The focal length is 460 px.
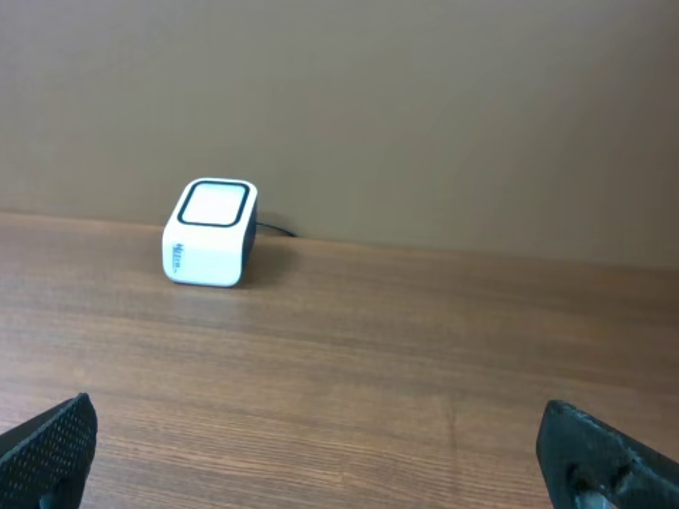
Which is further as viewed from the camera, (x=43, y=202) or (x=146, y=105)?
(x=43, y=202)

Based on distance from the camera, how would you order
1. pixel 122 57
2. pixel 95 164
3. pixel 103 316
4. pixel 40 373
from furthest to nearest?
pixel 95 164
pixel 122 57
pixel 103 316
pixel 40 373

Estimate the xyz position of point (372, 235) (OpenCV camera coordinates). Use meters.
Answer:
(0.045, -0.026, 0.635)

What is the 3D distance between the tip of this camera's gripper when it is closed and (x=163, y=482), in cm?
24.1

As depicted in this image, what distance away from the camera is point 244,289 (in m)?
0.504

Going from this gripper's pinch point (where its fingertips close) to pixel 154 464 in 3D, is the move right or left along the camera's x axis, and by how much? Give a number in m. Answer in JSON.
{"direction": "left", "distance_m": 0.116}

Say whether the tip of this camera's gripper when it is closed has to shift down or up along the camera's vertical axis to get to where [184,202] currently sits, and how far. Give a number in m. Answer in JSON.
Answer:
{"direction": "up", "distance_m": 0.095}

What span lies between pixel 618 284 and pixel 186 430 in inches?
20.66

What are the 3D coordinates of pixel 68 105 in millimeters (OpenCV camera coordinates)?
(-360, -198, 587)

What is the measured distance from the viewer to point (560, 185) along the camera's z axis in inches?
23.09

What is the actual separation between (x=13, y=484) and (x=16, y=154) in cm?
71.1

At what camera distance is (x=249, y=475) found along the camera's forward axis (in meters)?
0.293

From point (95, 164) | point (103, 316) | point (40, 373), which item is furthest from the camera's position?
point (95, 164)

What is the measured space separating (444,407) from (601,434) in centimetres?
30.2

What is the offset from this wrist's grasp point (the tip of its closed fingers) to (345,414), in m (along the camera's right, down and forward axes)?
(0.009, 0.087, 0.254)

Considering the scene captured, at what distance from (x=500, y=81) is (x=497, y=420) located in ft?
1.250

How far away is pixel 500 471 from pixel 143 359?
29.1 centimetres

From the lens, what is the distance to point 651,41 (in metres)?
0.510

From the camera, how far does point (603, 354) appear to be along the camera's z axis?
44.2cm

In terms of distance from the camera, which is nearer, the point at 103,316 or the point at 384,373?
the point at 384,373

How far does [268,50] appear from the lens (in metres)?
0.542

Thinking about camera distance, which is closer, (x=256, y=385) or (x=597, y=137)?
(x=256, y=385)

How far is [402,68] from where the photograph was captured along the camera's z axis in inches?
21.25

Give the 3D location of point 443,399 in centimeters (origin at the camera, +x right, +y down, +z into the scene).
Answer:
(8.3, 11.6, 37.1)

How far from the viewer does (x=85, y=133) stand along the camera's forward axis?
1.974 ft

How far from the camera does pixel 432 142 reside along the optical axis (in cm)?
57.4

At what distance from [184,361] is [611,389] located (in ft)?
1.193
